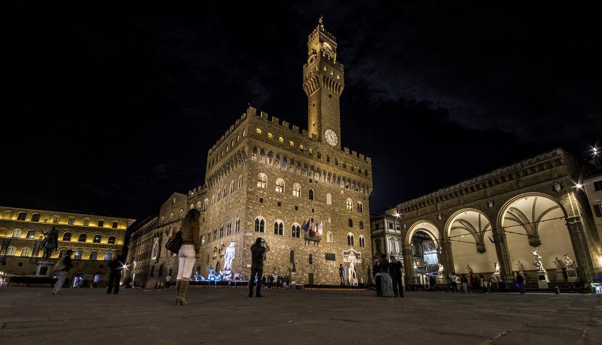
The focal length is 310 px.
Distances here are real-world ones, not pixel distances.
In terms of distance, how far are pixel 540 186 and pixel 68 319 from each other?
30504 millimetres

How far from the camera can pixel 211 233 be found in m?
33.2

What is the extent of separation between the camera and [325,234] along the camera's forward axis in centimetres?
3312

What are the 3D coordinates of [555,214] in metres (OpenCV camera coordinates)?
(24.15, 3.99, 29.48)

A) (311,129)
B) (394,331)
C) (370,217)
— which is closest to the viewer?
(394,331)

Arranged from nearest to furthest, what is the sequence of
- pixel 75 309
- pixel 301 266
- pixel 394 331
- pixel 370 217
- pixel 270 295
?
pixel 394 331 → pixel 75 309 → pixel 270 295 → pixel 301 266 → pixel 370 217

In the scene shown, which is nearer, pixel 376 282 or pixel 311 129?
pixel 376 282

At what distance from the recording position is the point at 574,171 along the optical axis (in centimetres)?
2442

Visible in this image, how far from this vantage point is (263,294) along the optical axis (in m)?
11.5

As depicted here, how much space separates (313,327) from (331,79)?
3855cm

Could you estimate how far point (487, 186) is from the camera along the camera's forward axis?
93.9ft

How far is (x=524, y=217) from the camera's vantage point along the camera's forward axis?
30.8m

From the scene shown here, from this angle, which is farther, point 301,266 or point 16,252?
point 16,252

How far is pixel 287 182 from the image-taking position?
1246 inches

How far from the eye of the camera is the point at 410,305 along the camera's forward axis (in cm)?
653

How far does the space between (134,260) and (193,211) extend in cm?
6090

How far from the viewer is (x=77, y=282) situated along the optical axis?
46.3m

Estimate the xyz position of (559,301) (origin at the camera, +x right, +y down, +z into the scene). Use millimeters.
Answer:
(7913, 3952, 9508)

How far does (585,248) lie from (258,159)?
26.3 meters

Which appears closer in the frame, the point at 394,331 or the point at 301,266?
the point at 394,331

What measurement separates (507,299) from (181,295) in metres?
10.3

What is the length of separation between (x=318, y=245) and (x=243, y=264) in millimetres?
8846

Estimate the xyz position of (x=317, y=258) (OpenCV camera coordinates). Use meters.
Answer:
(1.62, 8.61, 31.05)
